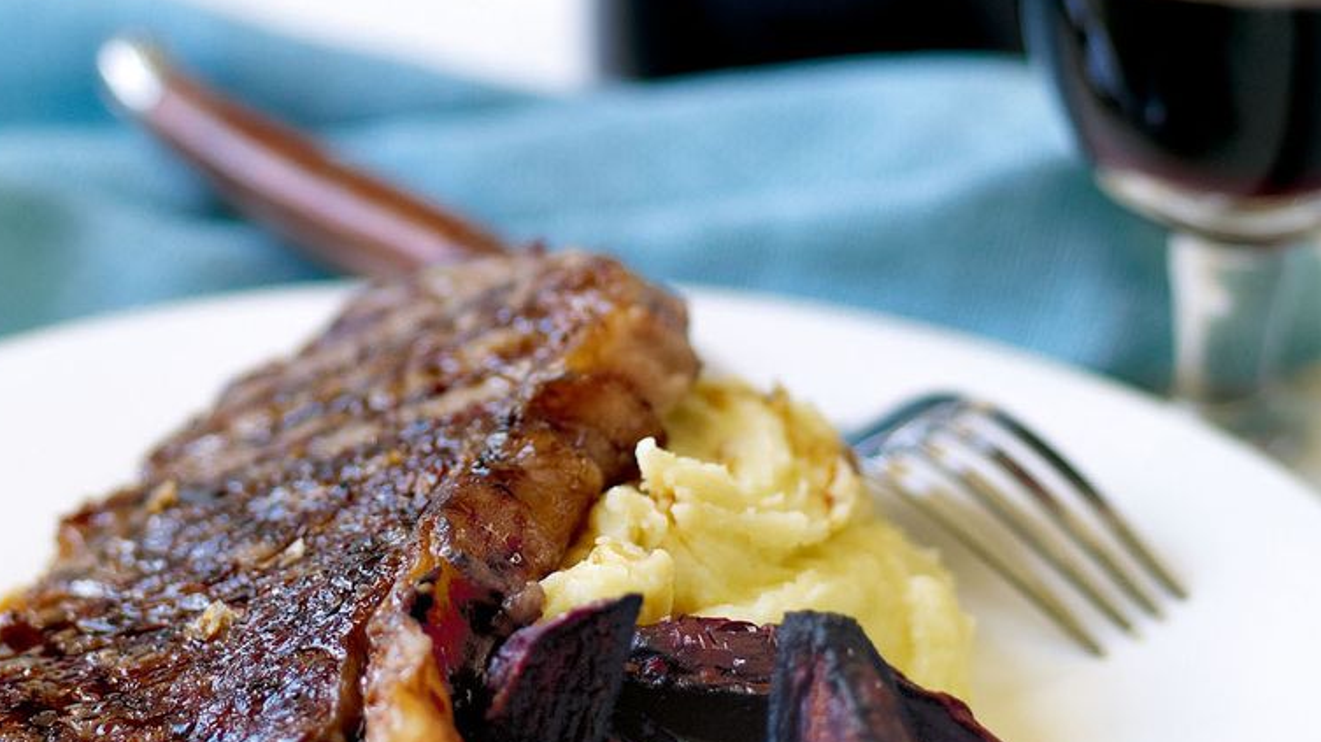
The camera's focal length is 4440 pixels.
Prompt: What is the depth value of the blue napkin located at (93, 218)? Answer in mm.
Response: 859 mm

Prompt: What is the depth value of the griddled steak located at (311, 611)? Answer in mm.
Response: 619 mm

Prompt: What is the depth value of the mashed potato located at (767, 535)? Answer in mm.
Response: 650 mm

